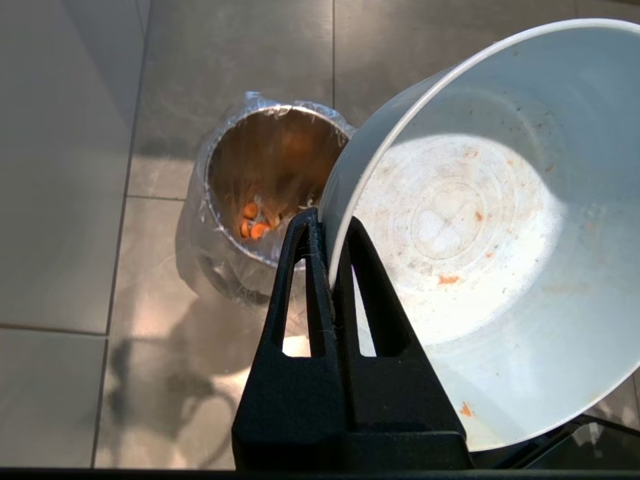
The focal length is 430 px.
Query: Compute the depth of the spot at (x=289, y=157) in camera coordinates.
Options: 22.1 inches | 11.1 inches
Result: 22.1 inches
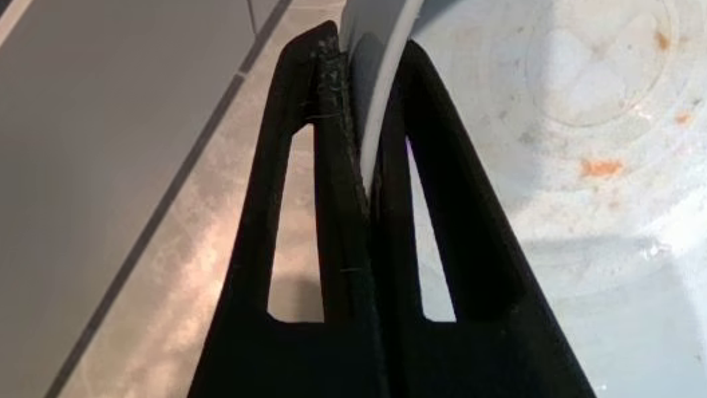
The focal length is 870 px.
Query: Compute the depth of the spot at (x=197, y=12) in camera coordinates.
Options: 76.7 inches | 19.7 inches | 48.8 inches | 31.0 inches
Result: 19.7 inches
